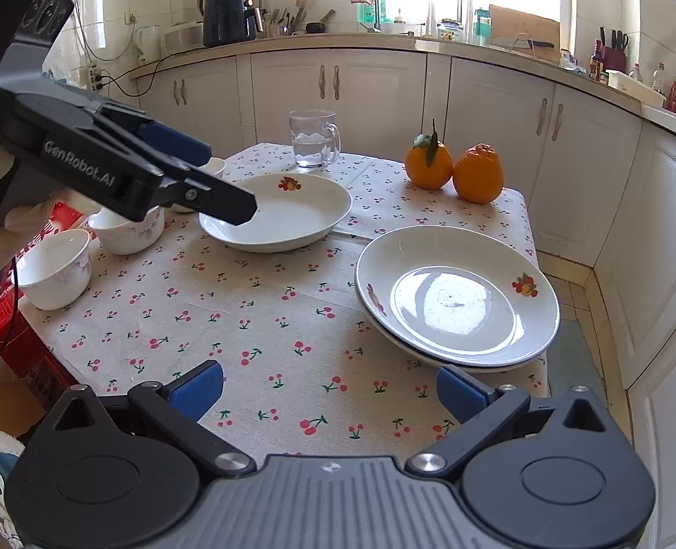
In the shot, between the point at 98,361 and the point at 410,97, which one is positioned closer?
the point at 98,361

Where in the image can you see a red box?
[28,351]

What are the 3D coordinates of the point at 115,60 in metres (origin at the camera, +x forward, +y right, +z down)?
(1.233, -1.209, -1.204)

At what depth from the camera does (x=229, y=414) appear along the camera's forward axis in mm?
205

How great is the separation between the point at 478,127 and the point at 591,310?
0.84 meters

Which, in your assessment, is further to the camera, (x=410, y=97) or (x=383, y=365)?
(x=410, y=97)

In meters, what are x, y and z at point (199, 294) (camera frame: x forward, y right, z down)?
(0.304, -0.135, 0.018)

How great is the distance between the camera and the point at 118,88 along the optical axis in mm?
1336

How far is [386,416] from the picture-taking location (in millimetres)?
208

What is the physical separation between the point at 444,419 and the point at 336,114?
4.193ft

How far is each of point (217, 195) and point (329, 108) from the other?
1.26 metres

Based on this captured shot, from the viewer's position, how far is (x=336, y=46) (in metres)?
1.03

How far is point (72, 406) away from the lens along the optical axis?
61 millimetres

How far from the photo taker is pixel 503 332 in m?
0.26

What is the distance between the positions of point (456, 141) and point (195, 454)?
128.1 centimetres

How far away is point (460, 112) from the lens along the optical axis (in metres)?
1.05

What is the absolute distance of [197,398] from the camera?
0.328 feet

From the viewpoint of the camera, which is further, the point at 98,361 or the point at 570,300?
the point at 570,300
